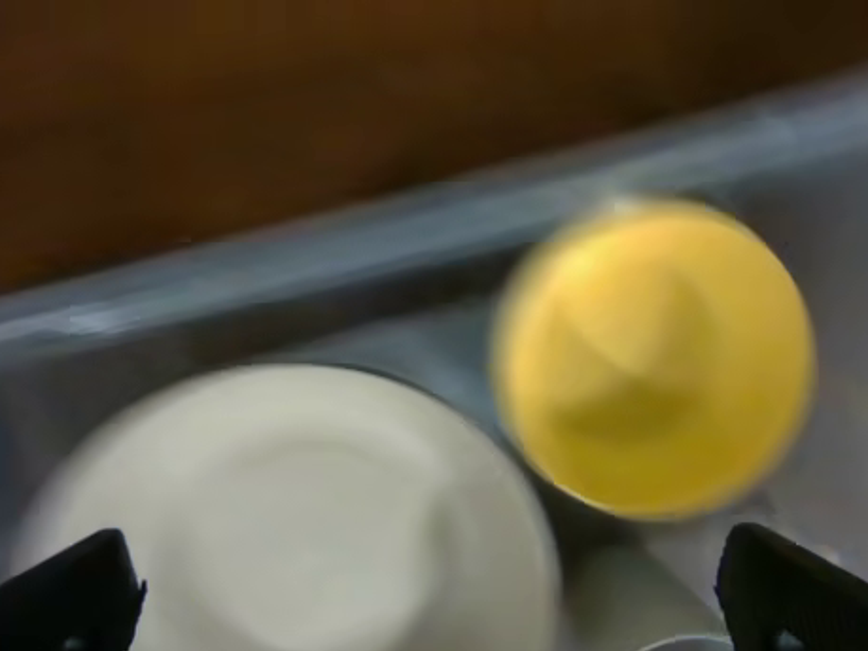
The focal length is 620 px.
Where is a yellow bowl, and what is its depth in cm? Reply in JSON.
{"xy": [657, 356], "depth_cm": 27.6}
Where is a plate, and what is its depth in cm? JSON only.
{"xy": [303, 521], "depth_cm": 28.2}
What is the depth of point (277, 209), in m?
0.291
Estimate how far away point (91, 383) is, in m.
0.297
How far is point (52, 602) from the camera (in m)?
0.075
